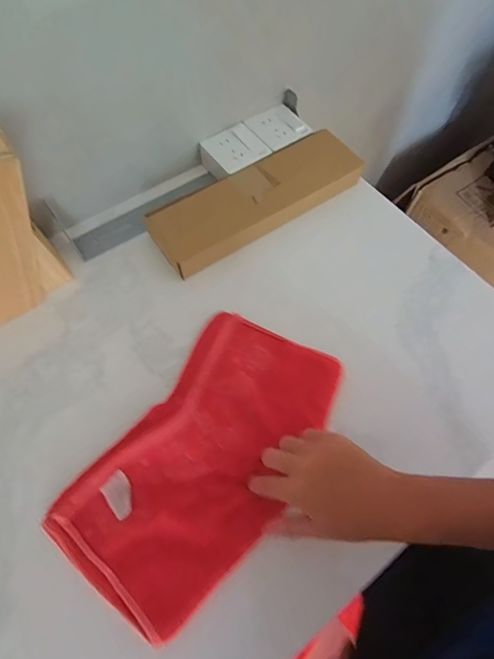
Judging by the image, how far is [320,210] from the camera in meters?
0.54

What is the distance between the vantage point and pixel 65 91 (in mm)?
539

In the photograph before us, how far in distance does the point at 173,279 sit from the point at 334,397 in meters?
0.27

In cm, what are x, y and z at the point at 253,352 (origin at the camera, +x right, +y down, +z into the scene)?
(0.9, 2.9, 45.4)

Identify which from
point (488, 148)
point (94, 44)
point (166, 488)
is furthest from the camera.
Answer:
point (488, 148)

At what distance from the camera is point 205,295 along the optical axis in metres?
0.50

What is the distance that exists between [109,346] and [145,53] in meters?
0.43

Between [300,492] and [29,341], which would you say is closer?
[300,492]

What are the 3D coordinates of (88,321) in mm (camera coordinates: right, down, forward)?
(-215, -11, 493)

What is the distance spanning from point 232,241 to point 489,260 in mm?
691

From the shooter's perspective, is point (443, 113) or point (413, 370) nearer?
point (413, 370)

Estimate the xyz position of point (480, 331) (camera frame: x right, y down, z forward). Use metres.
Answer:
(0.313, 0.003, 0.487)

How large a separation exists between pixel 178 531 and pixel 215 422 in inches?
4.51

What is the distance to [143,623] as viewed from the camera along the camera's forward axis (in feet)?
1.09

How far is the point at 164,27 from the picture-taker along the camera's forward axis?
519 millimetres

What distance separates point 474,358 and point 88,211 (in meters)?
0.61

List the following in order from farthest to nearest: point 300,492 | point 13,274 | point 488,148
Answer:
1. point 488,148
2. point 13,274
3. point 300,492

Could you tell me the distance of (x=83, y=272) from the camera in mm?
523

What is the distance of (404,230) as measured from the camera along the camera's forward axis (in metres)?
0.55

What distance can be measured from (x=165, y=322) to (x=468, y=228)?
80.4 cm

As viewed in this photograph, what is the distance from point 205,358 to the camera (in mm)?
455

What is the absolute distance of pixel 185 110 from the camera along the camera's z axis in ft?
1.88

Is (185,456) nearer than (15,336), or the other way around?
(185,456)
